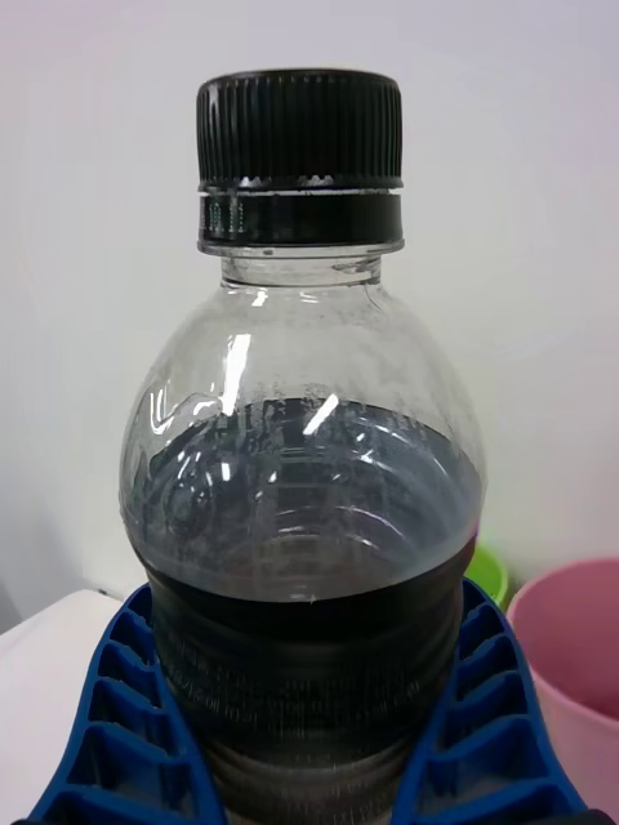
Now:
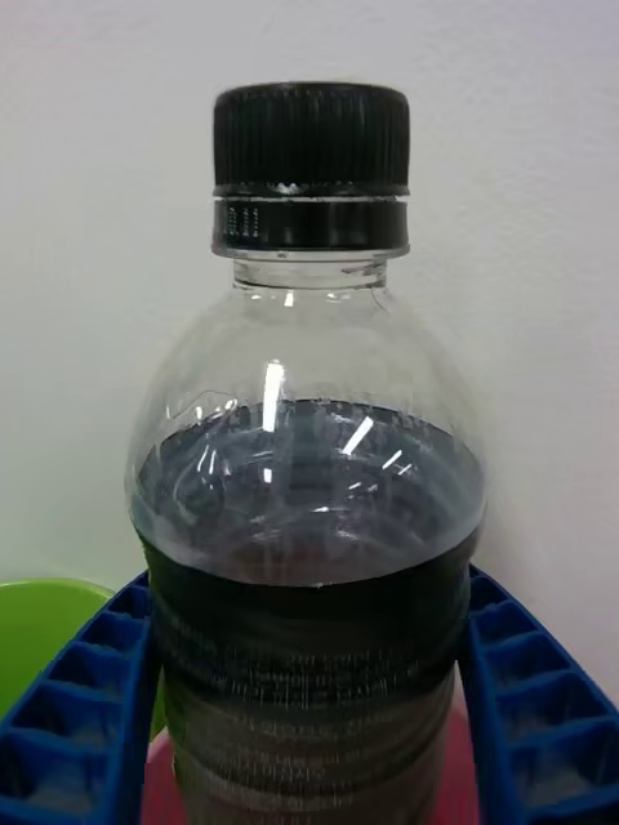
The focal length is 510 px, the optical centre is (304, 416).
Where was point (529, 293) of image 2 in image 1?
out of view
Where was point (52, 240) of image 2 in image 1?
[437, 318]
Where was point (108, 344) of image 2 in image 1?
[469, 367]
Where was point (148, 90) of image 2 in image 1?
[491, 239]
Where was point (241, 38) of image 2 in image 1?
[540, 206]
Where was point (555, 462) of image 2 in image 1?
out of view
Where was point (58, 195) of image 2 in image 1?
[442, 296]
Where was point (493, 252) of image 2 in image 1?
out of view
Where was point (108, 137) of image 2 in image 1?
[470, 264]
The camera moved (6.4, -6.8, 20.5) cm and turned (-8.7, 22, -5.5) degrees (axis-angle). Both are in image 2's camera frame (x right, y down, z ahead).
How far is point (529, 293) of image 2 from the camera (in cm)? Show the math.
In image 1: out of view, so can't triangulate
Depth ≈ 18.0 cm
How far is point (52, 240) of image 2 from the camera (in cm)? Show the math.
In image 1: (437, 318)
Lens distortion: small
With the camera's turn undone = (437, 318) rotated by (8.7, -22, 5.5) degrees = (252, 242)
Parallax in x = 252 - 52 = 200 px
Pixels from centre = 252 - 304 = -52 px
Depth = (focal length × move right - pixels from centre × move ahead) / parallax = (510 × 6.4 - (-52) × 20.5) / 200 = (3264 - (-1066)) / 200 = 4330 / 200 = 21.6 cm
